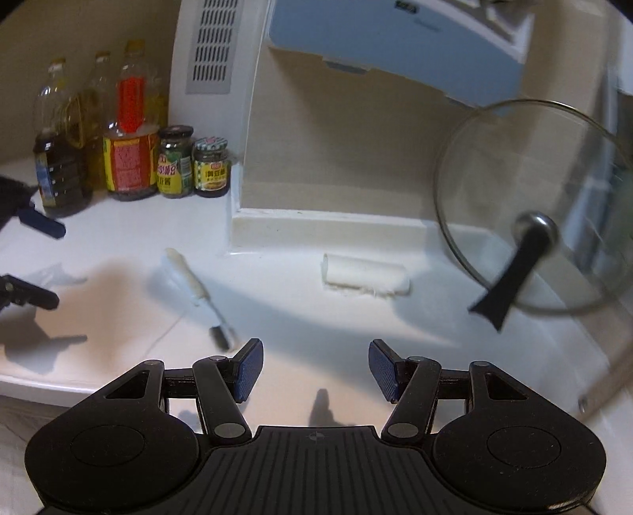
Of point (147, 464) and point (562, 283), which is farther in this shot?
point (562, 283)

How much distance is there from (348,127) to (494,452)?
1.159ft

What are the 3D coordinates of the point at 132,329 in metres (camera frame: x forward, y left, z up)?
(0.257, 0.185, -0.056)

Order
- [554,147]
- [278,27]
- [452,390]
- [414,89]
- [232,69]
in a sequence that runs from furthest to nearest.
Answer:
[232,69] > [554,147] > [414,89] > [278,27] > [452,390]

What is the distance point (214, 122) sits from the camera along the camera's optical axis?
1.561 ft

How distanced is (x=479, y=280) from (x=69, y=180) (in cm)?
71.5

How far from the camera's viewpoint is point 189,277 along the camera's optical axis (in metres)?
0.33

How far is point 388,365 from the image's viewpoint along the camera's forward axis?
0.10 meters

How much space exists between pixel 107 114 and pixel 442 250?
2.104 feet

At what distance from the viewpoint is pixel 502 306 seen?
341 mm

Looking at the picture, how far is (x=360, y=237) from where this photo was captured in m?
0.42

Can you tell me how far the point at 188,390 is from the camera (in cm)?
7.9

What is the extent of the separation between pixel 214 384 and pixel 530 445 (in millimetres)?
83

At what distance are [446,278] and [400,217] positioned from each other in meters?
0.12

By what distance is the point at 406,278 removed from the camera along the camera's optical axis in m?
0.37

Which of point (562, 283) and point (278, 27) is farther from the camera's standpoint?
point (562, 283)

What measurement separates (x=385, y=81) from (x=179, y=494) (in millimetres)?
386

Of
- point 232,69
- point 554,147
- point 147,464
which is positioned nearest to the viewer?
point 147,464

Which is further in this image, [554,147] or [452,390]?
[554,147]

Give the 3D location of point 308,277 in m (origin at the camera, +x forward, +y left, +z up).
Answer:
(0.376, 0.008, -0.004)

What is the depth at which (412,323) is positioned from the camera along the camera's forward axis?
34.5 cm

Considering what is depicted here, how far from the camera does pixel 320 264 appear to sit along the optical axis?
0.40m

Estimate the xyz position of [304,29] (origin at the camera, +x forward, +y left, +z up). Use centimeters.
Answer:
(18.6, 0.9, 20.5)
